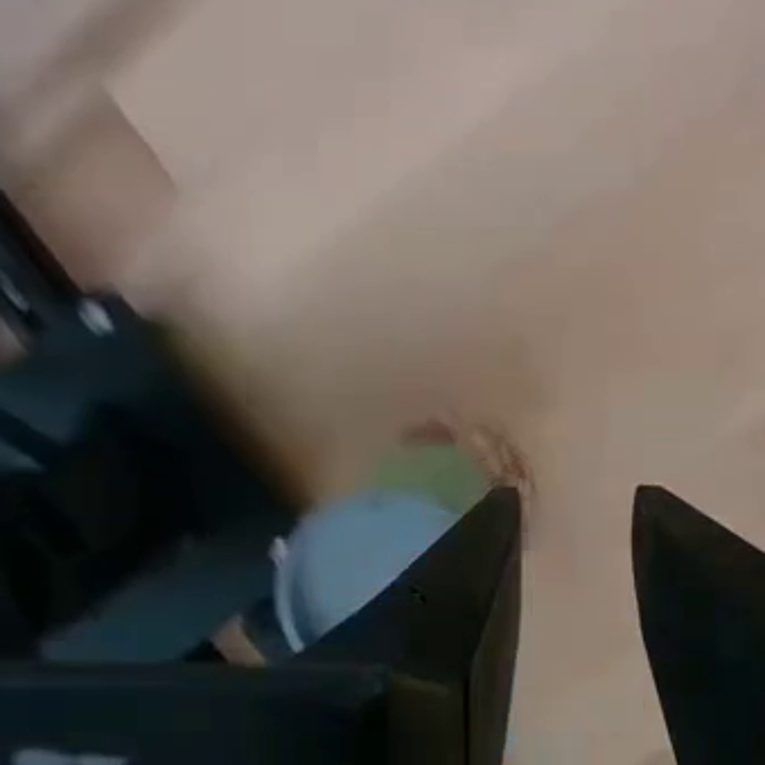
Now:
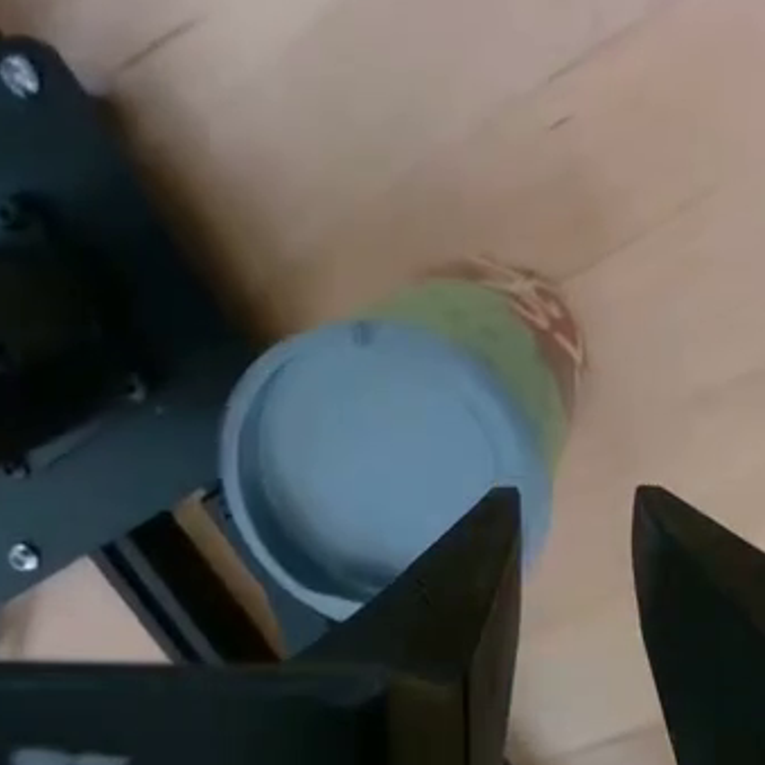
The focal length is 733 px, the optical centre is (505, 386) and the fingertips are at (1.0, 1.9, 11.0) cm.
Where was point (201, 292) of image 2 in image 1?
[240, 464]
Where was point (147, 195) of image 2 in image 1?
[193, 393]
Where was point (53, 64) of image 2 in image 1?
[119, 305]
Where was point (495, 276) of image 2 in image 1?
[461, 436]
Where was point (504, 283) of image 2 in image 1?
[468, 441]
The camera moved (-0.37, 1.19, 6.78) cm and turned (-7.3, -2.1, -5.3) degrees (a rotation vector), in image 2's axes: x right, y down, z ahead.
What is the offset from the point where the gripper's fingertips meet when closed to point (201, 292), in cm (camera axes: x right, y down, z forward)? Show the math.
In image 1: (240, 464)
Lens distortion: small
With the camera's turn undone = (240, 464) rotated by (7.3, 2.1, 5.3) degrees = (269, 347)
Parallax in x = 269 - 201 = 68 px
Pixels from centre = 269 - 505 = -236 px
Depth = (focal length × move right - pixels from centre × move ahead) / parallax = (733 × (-0.37) - (-236) × 6.78) / 68 = (-271.21 - (-1600.08)) / 68 = 1328.87 / 68 = 19.5 cm
Right of the camera = (x - centre x) × depth / focal length = (201 - 505) × 19.5 / 733 = -8.1 cm
Down from the camera = (y - centre y) × depth / focal length = (292 - 386) × 19.5 / 733 = -2.5 cm
From the fingertips = (right, down, depth) - fingertips = (-8.1, -2.5, 19.5) - (1.0, 1.9, 11.0) = (-9.1, -4.4, 8.5) cm
Is that point where the fingertips would close? no
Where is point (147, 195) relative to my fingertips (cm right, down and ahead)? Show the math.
In image 1: (193, 393)
Lens distortion: small
With the camera's turn undone = (193, 393) rotated by (7.3, 2.1, 5.3) degrees = (227, 272)
Parallax in x = 227 - 147 = 80 px
Pixels from centre = 227 - 505 = -278 px
Depth = (focal length × move right - pixels from centre × move ahead) / parallax = (733 × (-0.37) - (-278) × 6.78) / 80 = (-271.21 - (-1884.84)) / 80 = 1613.63 / 80 = 20.2 cm
Right of the camera = (x - centre x) × depth / focal length = (147 - 505) × 20.2 / 733 = -9.9 cm
Down from the camera = (y - centre y) × depth / focal length = (195 - 386) × 20.2 / 733 = -5.3 cm
From the fingertips = (right, down, depth) - fingertips = (-9.9, -5.3, 20.2) - (1.0, 1.9, 11.0) = (-10.9, -7.2, 9.2) cm
Is that point where the fingertips would close? no
